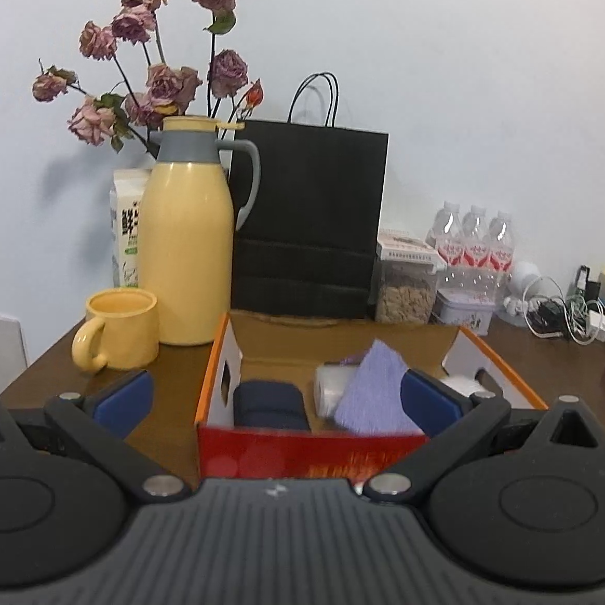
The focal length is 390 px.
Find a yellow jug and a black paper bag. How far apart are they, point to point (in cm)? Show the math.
Yellow jug: pixel (186, 212), depth ≈ 48.6 cm
Black paper bag: pixel (305, 247), depth ≈ 64.1 cm
Gap in the image plane ≈ 16.6 cm
Depth gap = 64.1 − 48.6 = 15.5 cm
Total distance = √(gap in the image plane² + depth gap²) = √(16.6² + 15.5²) = 22.7 cm
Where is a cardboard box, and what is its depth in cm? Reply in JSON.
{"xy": [253, 346], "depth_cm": 49.8}
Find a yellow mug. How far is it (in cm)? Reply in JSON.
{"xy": [117, 336], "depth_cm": 43.7}
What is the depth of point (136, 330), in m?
0.449
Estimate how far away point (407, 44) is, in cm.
62.7
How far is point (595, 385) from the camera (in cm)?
46.3
